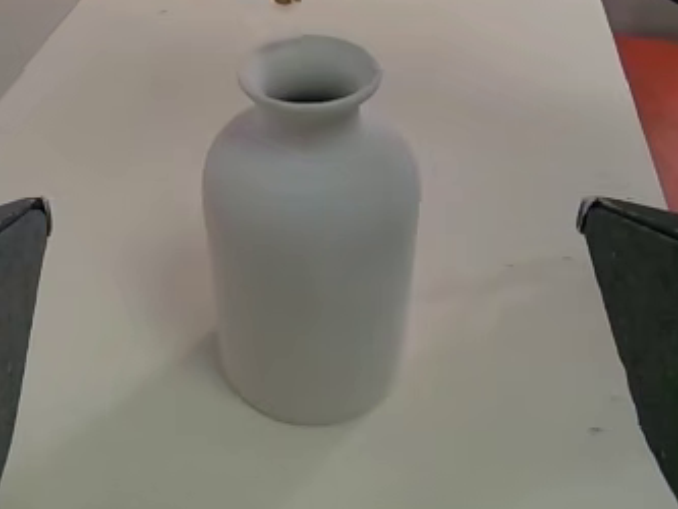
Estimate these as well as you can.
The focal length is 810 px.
Input: From where this photo was taken, how far away is the short vase at pixel (310, 231)? Reply in plain English.
Output: The short vase at pixel (310, 231) sits about 25.6cm away.
Input: Does the short vase at pixel (310, 231) fit in 3.6cm of space side to side?
Output: no
Input: What would the short vase at pixel (310, 231) measure tip to tip? Reply in plain English.
Output: 14.7cm.
